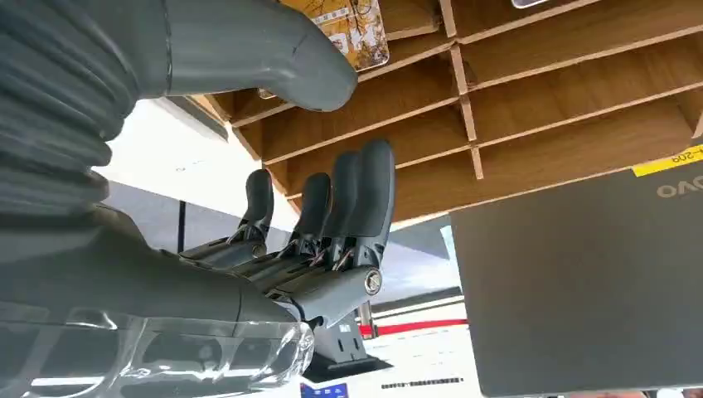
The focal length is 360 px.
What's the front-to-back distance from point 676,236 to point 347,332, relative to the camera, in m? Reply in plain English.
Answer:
Estimated 1.156 metres.
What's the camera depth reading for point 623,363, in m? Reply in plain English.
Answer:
That's 0.207 metres.
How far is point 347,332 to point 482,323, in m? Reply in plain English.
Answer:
Estimated: 1.201 metres.
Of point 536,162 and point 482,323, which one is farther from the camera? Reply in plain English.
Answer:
Point 482,323 is more distant.
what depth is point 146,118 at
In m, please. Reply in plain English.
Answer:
Maybe 0.258 metres.
